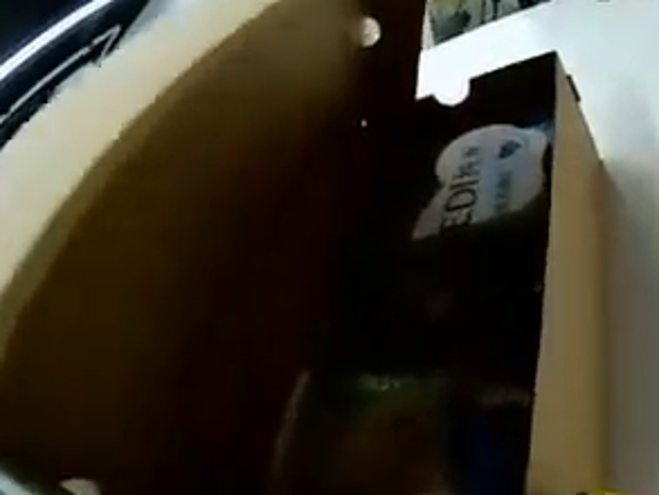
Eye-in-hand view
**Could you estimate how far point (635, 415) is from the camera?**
Roughly 15.7 centimetres.

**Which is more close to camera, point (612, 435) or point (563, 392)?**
Point (563, 392).

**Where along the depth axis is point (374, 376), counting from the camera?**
Roughly 19.0 centimetres.

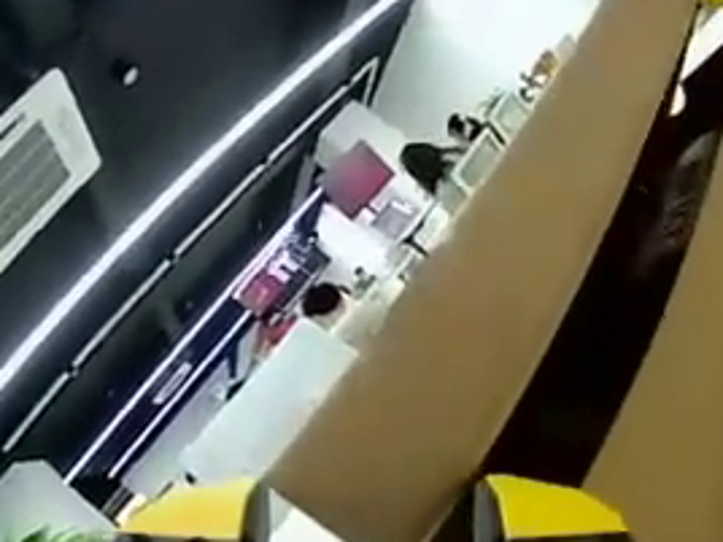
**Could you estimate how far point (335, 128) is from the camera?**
Roughly 527.3 centimetres.

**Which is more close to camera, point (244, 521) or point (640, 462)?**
Point (244, 521).

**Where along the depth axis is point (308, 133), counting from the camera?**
Roughly 514.8 centimetres.

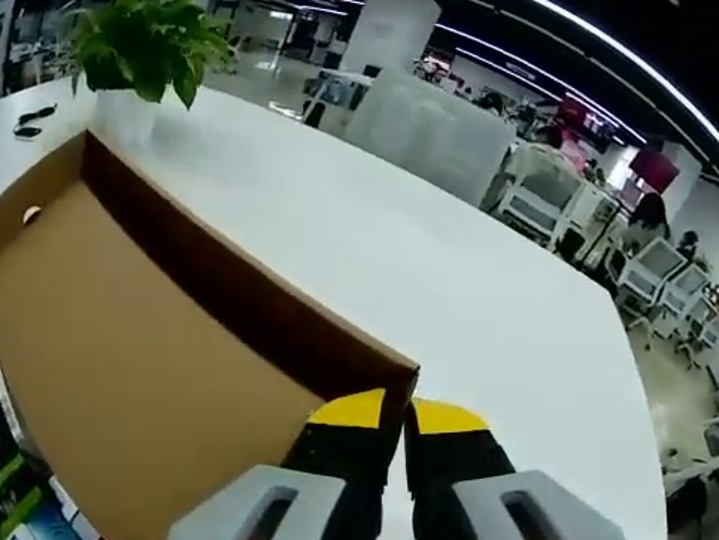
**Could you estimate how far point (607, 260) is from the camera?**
Roughly 213.6 centimetres.

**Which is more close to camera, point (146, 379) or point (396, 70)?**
Point (146, 379).

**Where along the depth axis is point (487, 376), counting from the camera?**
Roughly 33.7 centimetres.

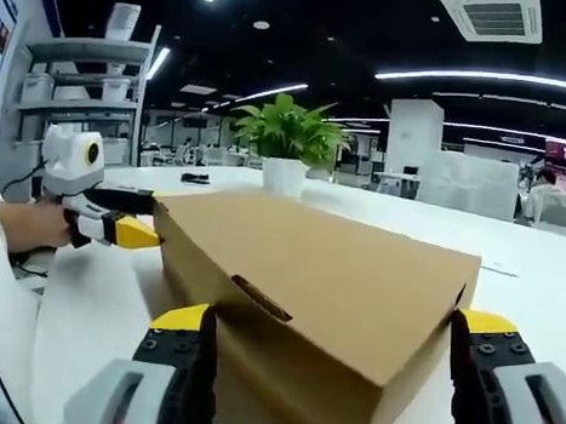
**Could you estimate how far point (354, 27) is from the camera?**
Roughly 241.5 centimetres.

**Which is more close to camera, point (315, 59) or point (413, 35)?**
Point (413, 35).

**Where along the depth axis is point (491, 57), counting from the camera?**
Roughly 193.6 centimetres.

